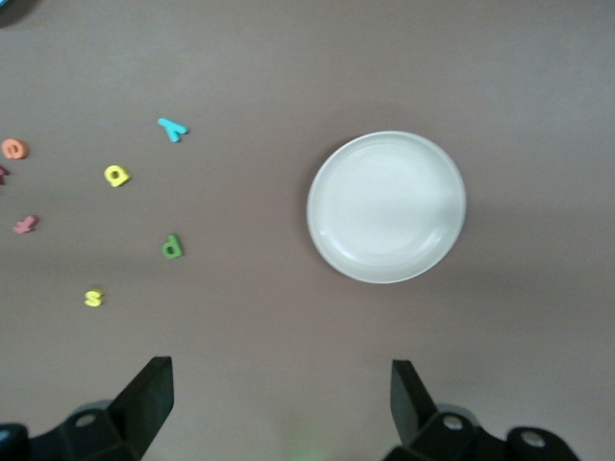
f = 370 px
1. Looking at the image, is the beige plate at column 386, row 206 situated on the gripper's left or right?
Right
2. What forward distance along the gripper's pointing direction separates the fingertips from the beige plate at column 386, row 206?
Approximately 0.336 m
